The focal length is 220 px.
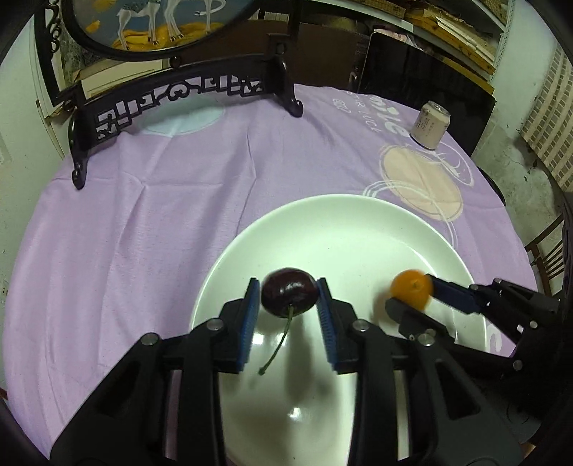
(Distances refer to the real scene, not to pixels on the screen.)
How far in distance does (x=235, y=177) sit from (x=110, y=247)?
0.515ft

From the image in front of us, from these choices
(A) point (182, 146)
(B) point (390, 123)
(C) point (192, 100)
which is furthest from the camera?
(B) point (390, 123)

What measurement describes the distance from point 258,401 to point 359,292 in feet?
0.390

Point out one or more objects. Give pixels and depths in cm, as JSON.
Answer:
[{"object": "white plate", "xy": [340, 222], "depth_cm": 19.5}, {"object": "orange fruit", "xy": [412, 286], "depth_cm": 13.2}, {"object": "dark red cherry", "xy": [289, 295], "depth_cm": 10.9}, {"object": "carved dark wooden stand", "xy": [178, 96], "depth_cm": 27.5}, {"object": "purple cloth", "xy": [143, 215], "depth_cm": 19.3}, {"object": "pale drink can", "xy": [429, 123], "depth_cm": 32.3}]

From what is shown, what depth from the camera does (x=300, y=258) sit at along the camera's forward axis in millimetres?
179

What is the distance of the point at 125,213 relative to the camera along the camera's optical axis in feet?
0.604

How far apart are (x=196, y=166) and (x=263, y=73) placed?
8.91 inches

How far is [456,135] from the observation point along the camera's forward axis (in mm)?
989

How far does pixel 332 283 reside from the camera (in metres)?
0.175

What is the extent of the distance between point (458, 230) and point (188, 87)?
0.457 m

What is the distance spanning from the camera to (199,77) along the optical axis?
0.875ft

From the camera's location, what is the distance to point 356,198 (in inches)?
7.63

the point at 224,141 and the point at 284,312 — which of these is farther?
the point at 224,141

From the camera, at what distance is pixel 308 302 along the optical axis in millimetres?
110

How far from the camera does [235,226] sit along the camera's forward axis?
197mm

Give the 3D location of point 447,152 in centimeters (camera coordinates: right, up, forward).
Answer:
(35.0, 16.2, 36.4)

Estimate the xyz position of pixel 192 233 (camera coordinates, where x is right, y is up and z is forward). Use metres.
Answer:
(-0.088, -0.006, 0.193)

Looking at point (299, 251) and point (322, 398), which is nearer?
point (322, 398)
